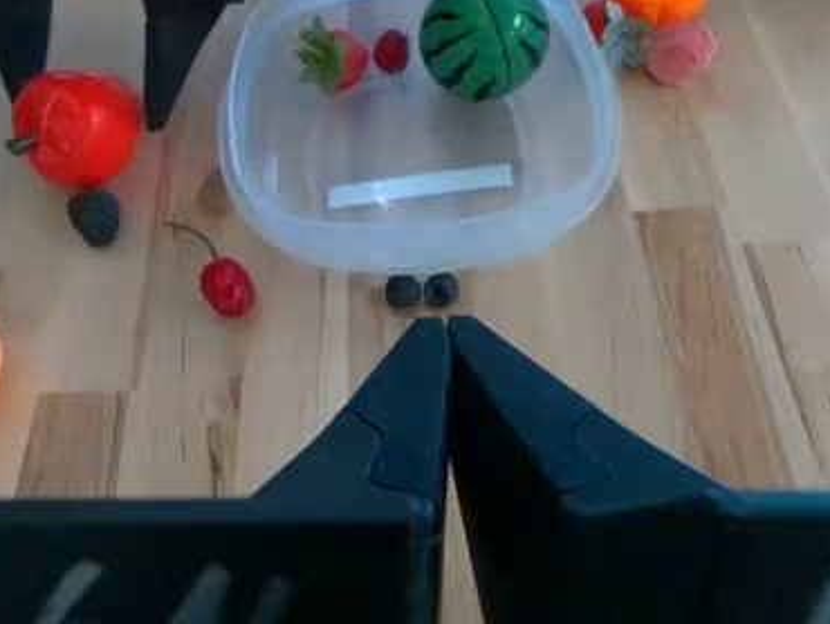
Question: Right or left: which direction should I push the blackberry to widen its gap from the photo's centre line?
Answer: left

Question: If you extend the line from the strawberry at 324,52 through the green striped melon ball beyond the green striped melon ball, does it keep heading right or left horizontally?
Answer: right

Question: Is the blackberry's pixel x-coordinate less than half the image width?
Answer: yes

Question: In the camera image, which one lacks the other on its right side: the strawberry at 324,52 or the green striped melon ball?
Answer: the green striped melon ball

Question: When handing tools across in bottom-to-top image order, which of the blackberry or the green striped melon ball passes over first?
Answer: the blackberry

